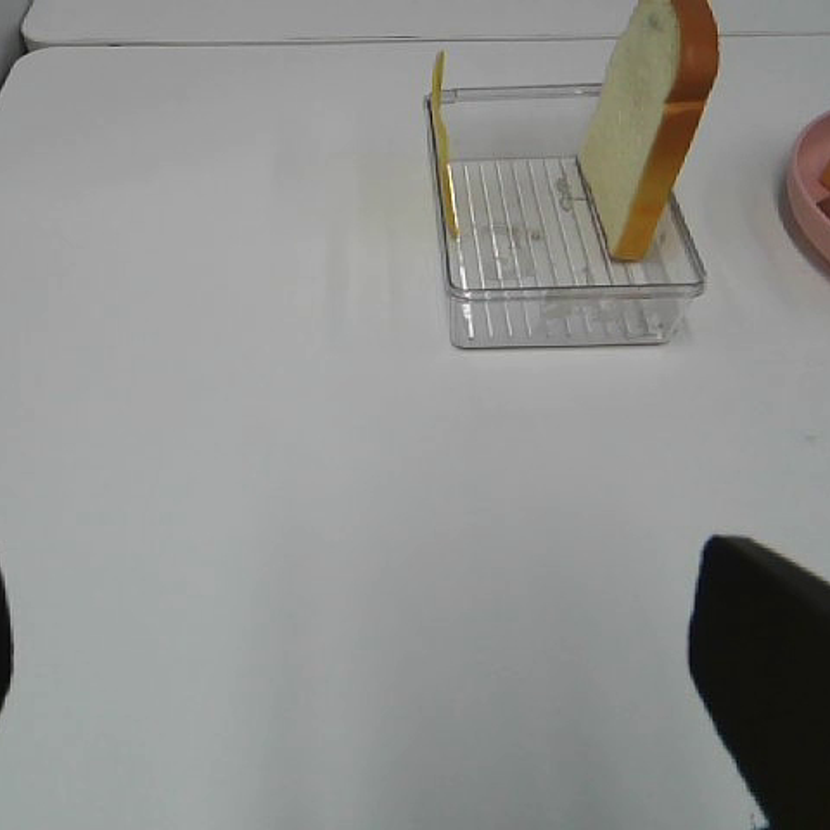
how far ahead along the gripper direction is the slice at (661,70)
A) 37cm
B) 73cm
A
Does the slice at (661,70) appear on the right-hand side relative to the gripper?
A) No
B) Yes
B
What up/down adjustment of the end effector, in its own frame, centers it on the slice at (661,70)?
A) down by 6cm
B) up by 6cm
B
